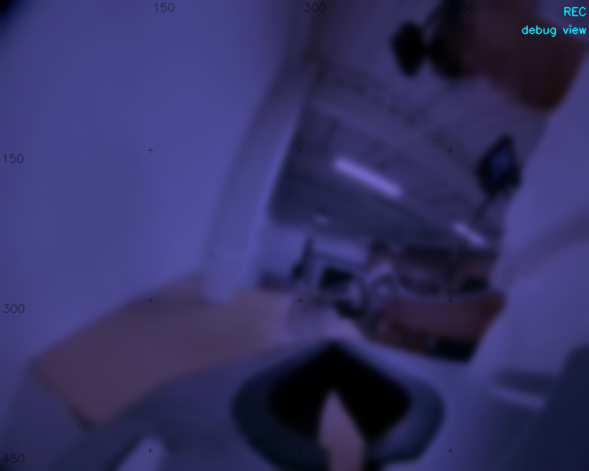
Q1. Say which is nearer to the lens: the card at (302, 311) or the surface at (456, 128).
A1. The card at (302, 311).

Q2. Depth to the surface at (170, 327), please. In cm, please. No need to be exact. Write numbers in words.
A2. Forty-eight centimetres.

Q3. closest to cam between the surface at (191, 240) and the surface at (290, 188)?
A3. The surface at (191, 240).

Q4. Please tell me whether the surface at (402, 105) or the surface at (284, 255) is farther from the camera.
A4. The surface at (284, 255).

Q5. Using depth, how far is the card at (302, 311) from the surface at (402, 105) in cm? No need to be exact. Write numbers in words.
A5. Two hundred forty-six centimetres.

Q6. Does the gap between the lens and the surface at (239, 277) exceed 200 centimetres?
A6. No.

